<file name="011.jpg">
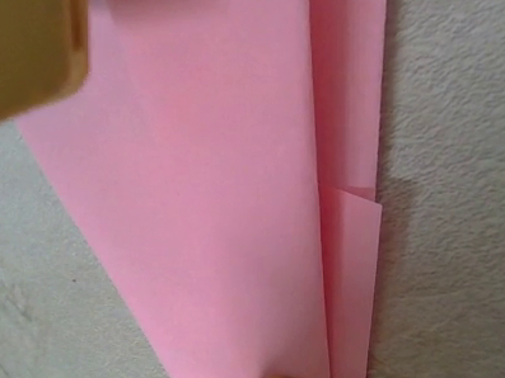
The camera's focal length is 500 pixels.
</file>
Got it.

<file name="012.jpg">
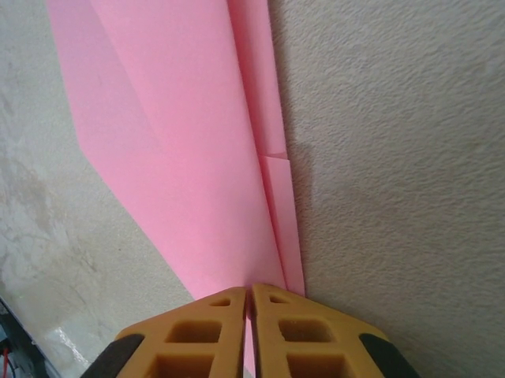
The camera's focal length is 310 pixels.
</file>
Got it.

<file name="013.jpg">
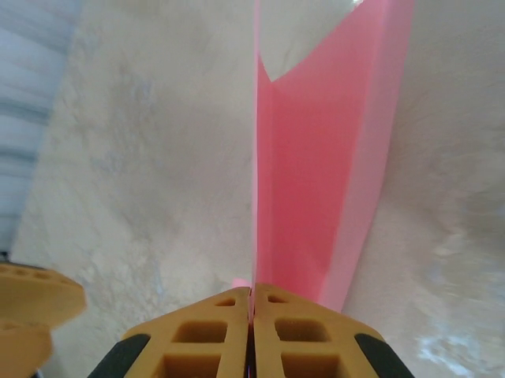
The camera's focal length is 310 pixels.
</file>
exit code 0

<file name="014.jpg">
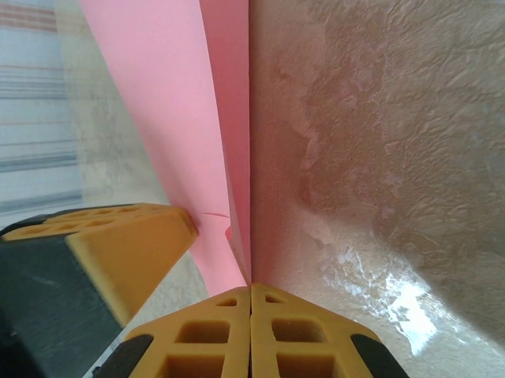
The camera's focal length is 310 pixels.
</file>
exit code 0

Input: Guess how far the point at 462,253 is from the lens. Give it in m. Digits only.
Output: 0.08
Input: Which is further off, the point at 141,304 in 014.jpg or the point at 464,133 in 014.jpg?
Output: point at 141,304 in 014.jpg
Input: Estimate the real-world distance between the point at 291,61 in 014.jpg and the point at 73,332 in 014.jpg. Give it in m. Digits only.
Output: 0.12
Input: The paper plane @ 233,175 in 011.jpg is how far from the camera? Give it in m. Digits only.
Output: 0.08
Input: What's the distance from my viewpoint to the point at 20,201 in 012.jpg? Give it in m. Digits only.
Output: 0.21
